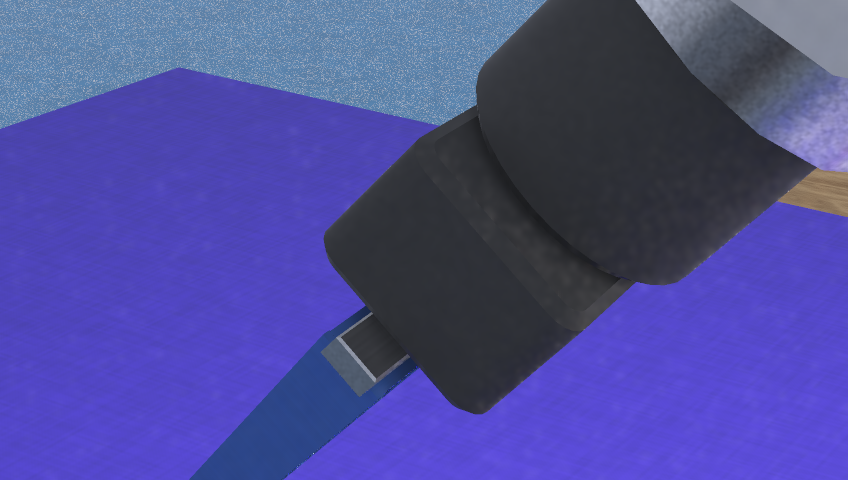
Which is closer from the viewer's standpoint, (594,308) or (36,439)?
(594,308)

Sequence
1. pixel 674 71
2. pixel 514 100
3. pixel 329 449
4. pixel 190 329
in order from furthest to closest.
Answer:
pixel 190 329 → pixel 329 449 → pixel 514 100 → pixel 674 71

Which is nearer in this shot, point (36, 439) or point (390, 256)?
point (390, 256)

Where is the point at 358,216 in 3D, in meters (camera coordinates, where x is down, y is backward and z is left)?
(-0.005, -0.370, 0.013)

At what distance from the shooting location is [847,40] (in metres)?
0.308

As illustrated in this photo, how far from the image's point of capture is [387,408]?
1098 millimetres

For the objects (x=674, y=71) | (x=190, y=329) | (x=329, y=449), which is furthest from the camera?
(x=190, y=329)

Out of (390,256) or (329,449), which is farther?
(329,449)

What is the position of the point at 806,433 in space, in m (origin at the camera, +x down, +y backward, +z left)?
(0.109, -1.085, -0.215)

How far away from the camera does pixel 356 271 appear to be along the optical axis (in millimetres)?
373

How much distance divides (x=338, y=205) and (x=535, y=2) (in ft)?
13.180

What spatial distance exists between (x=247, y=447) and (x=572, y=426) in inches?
27.47

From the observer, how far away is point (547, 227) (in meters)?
0.367

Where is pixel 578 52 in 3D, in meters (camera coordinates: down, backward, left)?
(-0.035, -0.356, -0.029)

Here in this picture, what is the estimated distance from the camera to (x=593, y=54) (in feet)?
1.160

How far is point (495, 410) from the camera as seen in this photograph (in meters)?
1.100

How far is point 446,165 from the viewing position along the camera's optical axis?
14.20 inches

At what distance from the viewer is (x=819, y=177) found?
212.4 cm

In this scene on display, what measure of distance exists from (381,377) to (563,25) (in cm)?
7.5

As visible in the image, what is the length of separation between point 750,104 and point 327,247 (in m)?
0.089

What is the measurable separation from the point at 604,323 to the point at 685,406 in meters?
0.122

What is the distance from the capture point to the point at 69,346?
3.816 feet

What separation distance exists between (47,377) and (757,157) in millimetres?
826
